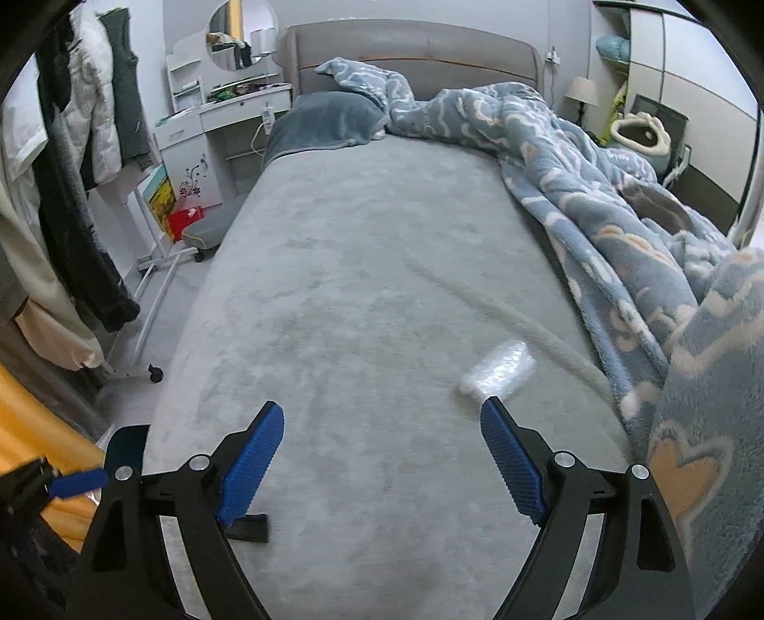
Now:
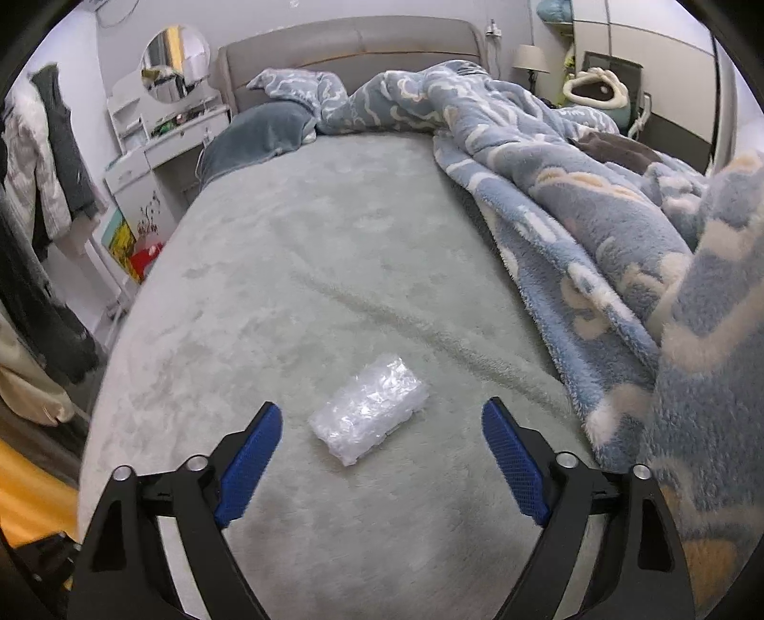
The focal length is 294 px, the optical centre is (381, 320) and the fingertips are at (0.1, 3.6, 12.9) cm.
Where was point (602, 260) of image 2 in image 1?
[639, 301]
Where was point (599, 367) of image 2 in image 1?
[630, 370]
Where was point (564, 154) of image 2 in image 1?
[623, 216]
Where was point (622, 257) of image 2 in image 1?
[652, 301]
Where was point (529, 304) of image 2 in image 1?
[588, 322]
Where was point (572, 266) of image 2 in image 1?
[621, 302]
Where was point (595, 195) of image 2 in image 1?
[642, 255]
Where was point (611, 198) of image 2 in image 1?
[652, 260]
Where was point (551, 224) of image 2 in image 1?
[608, 268]
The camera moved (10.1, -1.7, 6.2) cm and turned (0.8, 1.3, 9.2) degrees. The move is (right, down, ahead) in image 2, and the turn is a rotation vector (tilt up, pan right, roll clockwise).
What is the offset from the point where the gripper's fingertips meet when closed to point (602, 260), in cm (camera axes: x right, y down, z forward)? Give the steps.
Same point in image 1: (639, 301)
Lens distortion: too large to triangulate
Depth by eye ≈ 15.5 cm
Right of the camera ≈ 15.0 cm
Down from the camera ≈ -4.1 cm
Offset = (right, down, depth) − fingertips = (15.0, -4.1, 15.5) − (0.1, 3.6, 12.9) = (14.9, -7.7, 2.6) cm
Between the fingers? no
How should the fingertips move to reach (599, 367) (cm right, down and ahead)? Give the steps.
Same point in image 1: (630, 370)
Lens distortion: too large to triangulate
Depth by eye ≈ 13.9 cm
Right of the camera ≈ 13.1 cm
Down from the camera ≈ 2.8 cm
Offset = (right, down, depth) − fingertips = (13.1, 2.8, 13.9) − (0.1, 3.6, 12.9) = (13.0, -0.8, 1.0) cm
Between the fingers? no
